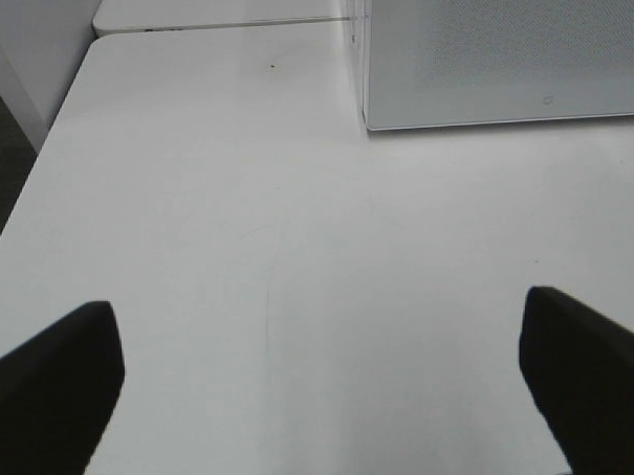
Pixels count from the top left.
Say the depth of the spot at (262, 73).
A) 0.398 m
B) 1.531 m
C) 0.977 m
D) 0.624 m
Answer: D
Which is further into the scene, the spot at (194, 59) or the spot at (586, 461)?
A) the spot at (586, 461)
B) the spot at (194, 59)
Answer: B
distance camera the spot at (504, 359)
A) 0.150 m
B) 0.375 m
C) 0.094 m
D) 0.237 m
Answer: B
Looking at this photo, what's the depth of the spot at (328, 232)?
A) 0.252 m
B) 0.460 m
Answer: B
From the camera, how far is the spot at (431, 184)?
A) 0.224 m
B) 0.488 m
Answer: B
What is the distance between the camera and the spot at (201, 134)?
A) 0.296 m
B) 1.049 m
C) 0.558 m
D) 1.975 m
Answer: C
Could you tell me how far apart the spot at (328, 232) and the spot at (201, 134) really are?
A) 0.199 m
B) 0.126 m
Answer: A
